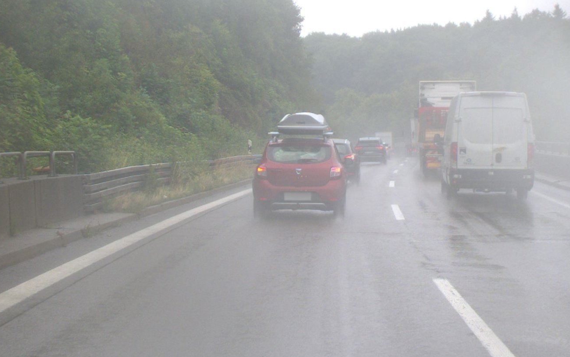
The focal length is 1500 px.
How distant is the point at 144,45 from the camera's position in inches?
2511

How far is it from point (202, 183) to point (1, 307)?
78.1ft

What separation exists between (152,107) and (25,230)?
31.6 metres

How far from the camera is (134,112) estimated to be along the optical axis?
50361mm

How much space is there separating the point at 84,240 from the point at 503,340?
10.6m

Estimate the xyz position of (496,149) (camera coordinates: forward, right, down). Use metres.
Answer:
(33.98, 4.78, -0.65)

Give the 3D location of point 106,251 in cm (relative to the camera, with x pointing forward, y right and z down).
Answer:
(1960, -232, 94)

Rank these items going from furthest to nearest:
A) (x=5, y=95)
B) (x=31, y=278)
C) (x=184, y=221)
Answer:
(x=5, y=95)
(x=184, y=221)
(x=31, y=278)

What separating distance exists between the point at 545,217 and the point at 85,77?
17.6 m

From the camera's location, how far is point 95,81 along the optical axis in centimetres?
4587

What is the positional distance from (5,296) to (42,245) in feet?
15.0

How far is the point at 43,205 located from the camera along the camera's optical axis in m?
21.8

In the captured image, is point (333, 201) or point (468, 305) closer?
point (468, 305)

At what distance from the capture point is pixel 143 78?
180ft

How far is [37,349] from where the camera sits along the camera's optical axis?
10562 millimetres

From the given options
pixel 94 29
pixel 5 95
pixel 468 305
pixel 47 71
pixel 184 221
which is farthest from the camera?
pixel 94 29

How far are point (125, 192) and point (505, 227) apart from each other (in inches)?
378

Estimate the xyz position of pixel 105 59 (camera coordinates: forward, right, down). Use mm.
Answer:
(54207, -6479, -4253)

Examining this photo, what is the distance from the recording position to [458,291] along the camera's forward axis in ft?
49.0

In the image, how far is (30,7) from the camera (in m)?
43.1

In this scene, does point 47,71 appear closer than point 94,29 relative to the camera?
Yes

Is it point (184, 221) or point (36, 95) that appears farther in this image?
point (36, 95)

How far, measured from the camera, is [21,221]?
20315 millimetres
